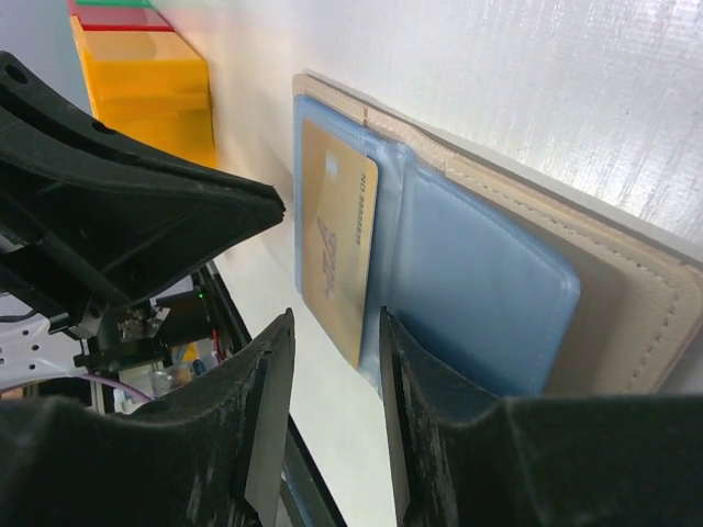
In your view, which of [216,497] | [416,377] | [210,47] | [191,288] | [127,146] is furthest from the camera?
[191,288]

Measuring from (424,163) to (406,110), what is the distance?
0.018 metres

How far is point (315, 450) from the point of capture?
287 millimetres

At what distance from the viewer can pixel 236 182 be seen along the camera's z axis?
0.638 ft

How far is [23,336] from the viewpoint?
414 mm

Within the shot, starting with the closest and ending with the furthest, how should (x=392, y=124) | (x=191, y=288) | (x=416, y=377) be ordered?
(x=416, y=377)
(x=392, y=124)
(x=191, y=288)

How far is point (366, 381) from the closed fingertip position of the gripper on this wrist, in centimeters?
5.1

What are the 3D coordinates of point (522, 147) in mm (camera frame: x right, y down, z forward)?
(36, -25, 91)

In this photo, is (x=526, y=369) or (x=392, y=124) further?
(x=392, y=124)

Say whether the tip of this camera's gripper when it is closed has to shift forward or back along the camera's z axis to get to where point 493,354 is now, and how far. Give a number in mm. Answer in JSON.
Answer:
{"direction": "back", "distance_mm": 45}

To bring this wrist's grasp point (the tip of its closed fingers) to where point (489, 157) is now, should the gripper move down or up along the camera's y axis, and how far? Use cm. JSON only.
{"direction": "up", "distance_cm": 4.5}

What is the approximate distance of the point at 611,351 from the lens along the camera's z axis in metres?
0.083

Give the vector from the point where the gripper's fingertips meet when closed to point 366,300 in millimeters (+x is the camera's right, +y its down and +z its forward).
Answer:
(10, -7, 4)

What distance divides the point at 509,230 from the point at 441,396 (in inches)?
1.56

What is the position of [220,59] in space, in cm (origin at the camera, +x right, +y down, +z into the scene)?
(-8.8, -13.5, 28.0)

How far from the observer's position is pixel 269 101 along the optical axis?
21.8 centimetres

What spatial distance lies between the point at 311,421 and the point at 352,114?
206 mm

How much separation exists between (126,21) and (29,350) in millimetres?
325

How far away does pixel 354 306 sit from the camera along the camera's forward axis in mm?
161

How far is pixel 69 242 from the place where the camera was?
171 millimetres

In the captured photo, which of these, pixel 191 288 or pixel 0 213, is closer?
pixel 0 213

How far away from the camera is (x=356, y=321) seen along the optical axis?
6.37 inches

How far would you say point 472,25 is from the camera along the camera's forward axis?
0.312ft

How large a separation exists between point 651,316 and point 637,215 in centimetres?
1.8

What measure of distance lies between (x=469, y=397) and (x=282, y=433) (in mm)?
66

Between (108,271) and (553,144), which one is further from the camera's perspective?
(108,271)

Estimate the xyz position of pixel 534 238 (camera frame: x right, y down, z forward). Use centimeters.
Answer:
(3.8, -0.6, 9.1)
